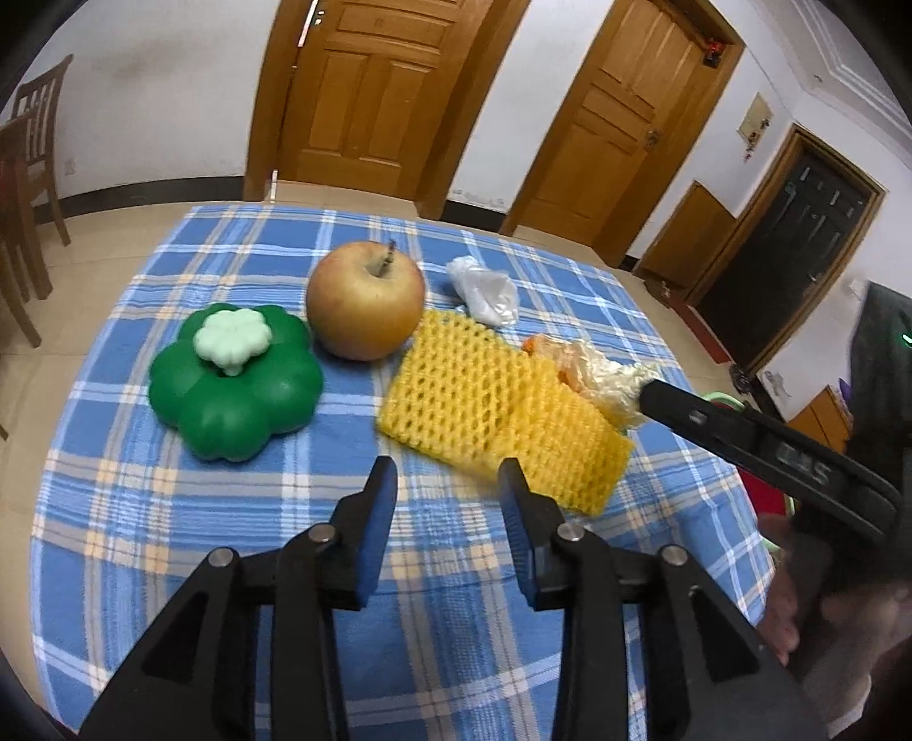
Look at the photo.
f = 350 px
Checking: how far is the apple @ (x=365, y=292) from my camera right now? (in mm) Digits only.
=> 167
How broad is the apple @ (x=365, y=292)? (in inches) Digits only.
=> 2.5
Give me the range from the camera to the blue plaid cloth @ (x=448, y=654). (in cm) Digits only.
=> 11.4
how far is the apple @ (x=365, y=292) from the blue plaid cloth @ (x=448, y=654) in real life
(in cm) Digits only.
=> 17.3
